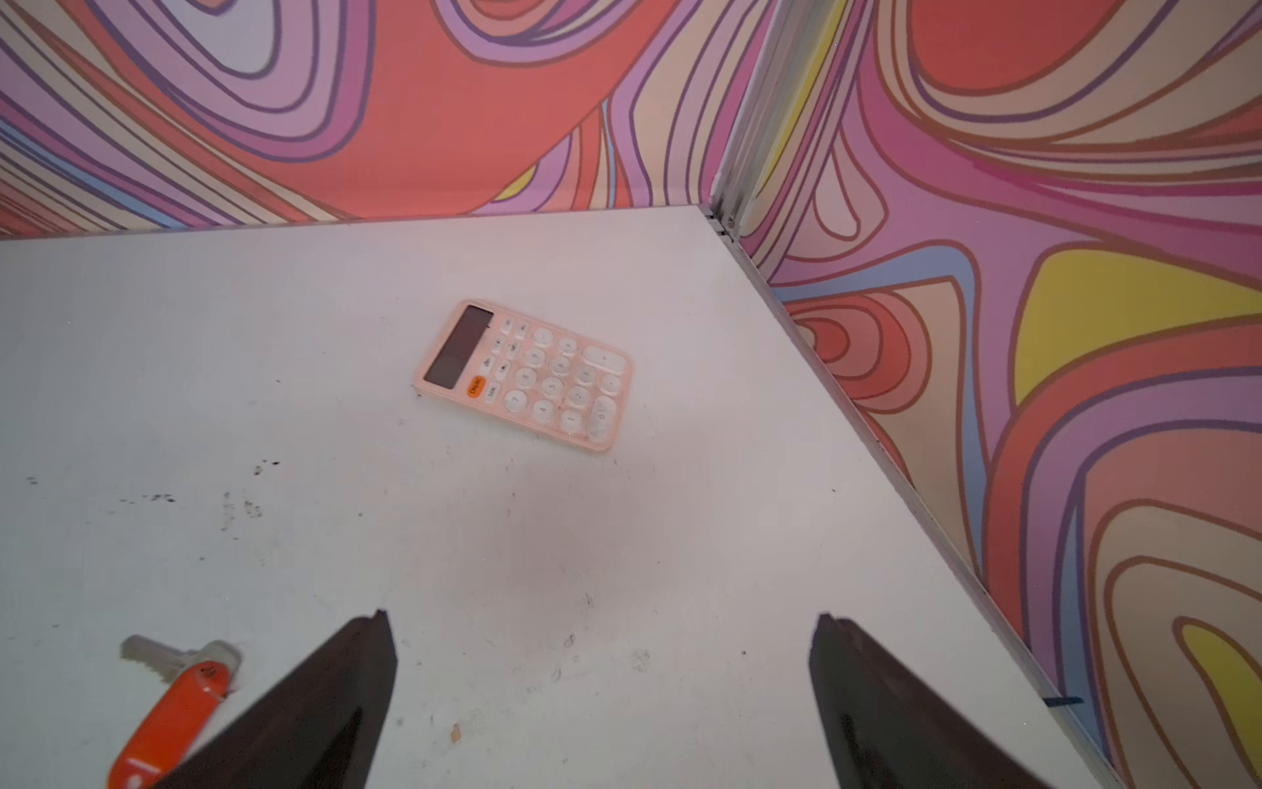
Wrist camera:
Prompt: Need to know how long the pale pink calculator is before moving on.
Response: My estimate is 14.1cm.

